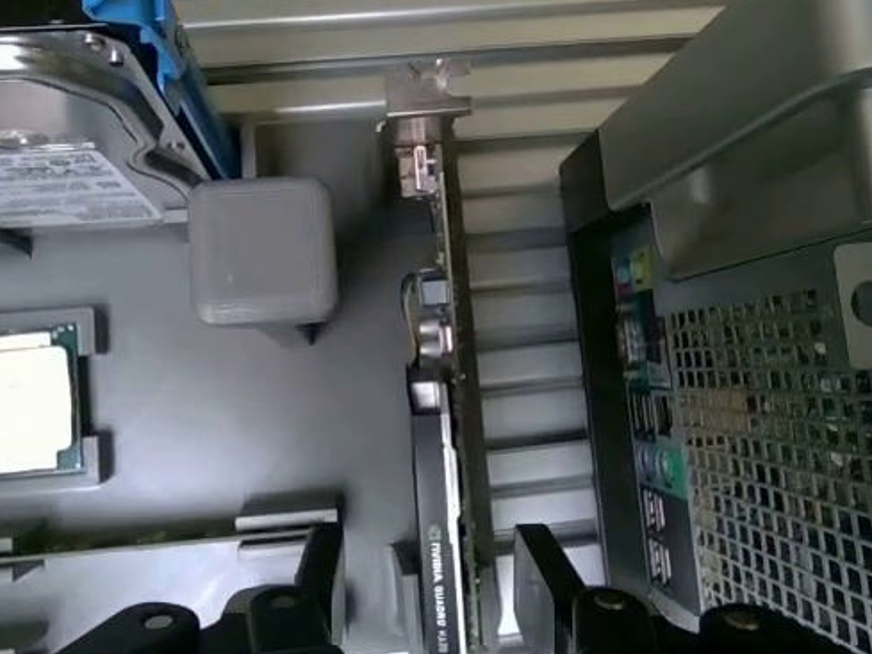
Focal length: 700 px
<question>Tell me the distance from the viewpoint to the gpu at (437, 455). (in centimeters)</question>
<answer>Approx. 19.4 centimeters.</answer>
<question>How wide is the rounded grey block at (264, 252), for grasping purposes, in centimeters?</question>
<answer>Approx. 2.8 centimeters.</answer>
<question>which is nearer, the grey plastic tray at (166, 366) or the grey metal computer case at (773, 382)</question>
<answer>The grey metal computer case.</answer>
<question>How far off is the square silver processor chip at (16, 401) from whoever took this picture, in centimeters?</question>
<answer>Approx. 25.1 centimeters.</answer>
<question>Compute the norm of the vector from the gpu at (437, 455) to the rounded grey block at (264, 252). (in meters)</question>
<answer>Approx. 0.088 meters.</answer>
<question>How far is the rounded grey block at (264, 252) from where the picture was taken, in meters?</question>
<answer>Approx. 0.136 meters.</answer>
